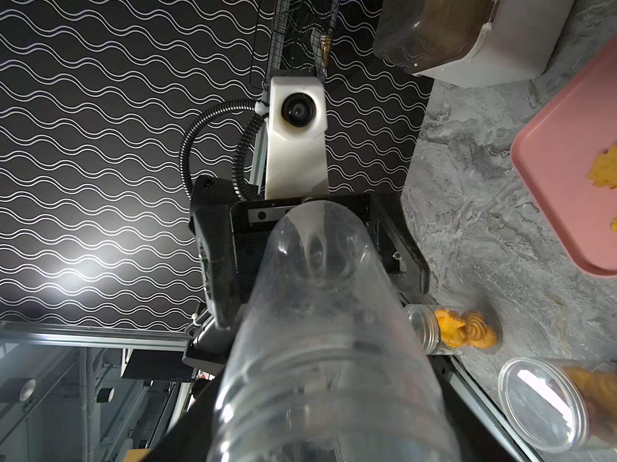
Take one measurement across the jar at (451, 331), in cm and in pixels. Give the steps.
Real span ≈ 6.9 cm
Endpoints: (451, 354), (453, 306)
Span in pixels = √((453 - 451)² + (354 - 306)²) = 48 px
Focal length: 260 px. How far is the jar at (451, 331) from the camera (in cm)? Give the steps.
Distance from the camera = focal length · real span / span in pixels = 260 · 6.9 / 48 = 37.4 cm
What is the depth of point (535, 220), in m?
0.357
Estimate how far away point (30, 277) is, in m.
0.620
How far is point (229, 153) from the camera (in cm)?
63.4
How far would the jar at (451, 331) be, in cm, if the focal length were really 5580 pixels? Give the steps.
Distance from the camera = focal length · real span / span in pixels = 5580 · 6.9 / 48 = 802.1 cm
